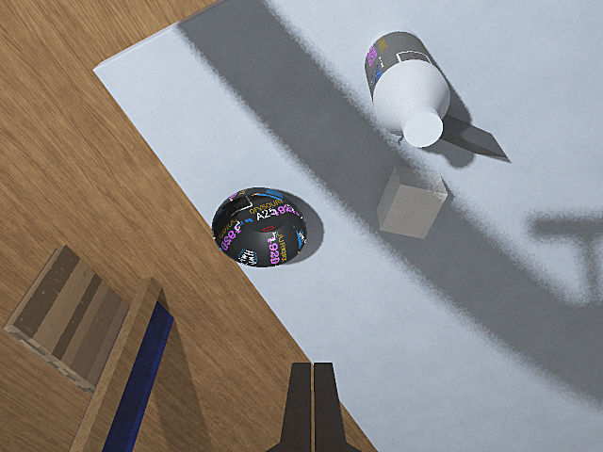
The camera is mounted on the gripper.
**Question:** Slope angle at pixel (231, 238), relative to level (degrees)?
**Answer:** 61 degrees

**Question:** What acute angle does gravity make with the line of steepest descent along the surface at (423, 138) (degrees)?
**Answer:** 90 degrees

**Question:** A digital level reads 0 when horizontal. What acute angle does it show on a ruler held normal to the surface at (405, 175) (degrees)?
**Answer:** 0 degrees

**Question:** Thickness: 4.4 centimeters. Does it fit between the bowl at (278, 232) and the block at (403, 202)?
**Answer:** yes

